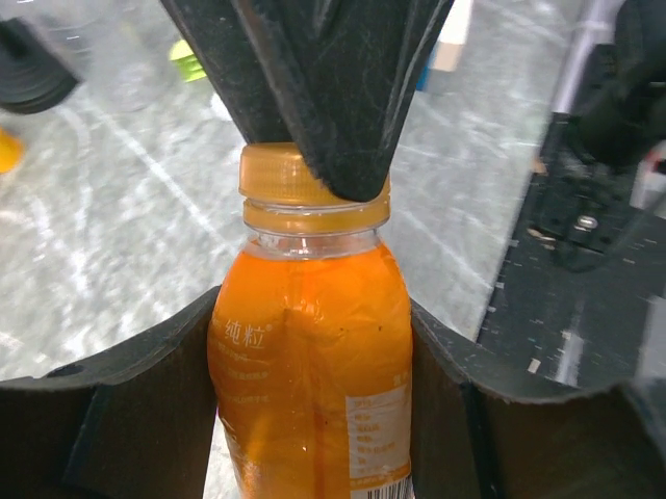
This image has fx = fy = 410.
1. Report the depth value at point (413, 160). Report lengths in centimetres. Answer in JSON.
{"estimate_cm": 35.9}
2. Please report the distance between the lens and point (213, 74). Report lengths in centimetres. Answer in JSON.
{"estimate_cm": 11.0}
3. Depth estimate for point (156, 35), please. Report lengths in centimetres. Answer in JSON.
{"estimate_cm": 40.9}
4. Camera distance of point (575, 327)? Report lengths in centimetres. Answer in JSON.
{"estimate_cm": 31.0}
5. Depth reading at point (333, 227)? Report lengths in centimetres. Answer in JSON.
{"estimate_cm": 9.9}
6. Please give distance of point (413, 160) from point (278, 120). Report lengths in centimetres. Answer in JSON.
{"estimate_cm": 26.3}
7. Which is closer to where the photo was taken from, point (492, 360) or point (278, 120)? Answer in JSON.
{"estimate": "point (492, 360)"}
